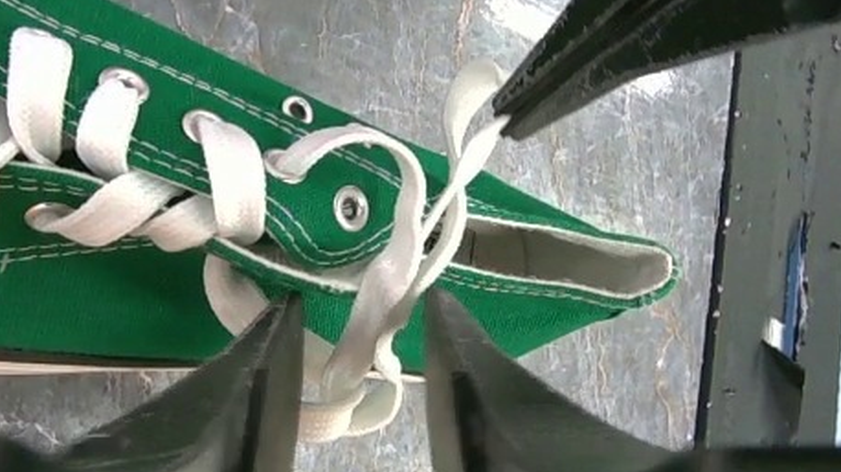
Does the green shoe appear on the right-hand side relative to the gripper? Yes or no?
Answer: No
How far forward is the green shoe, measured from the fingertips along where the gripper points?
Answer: Approximately 0.7 cm
